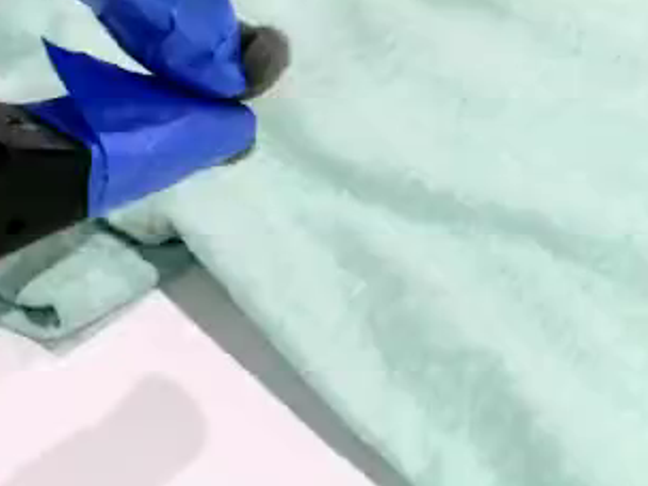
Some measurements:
**what is distance of the surface at (463, 455) to the camera
I need it in cm. Answer in a sentence.**
From the lens, the surface at (463, 455) is about 13.5 centimetres away.

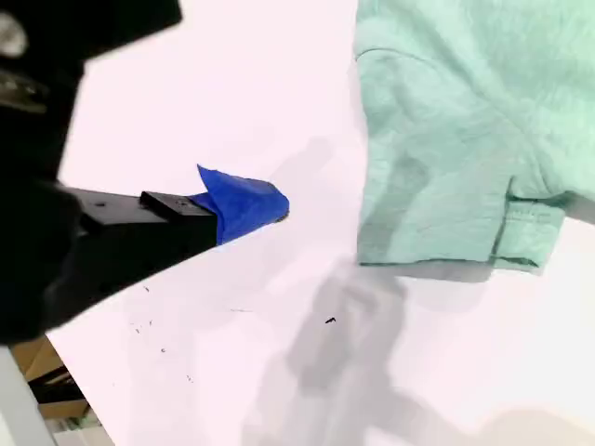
**what is distance of the surface at (274, 137) to the camera
I need it in cm. Answer in a sentence.**
From the lens, the surface at (274, 137) is about 19.8 centimetres away.

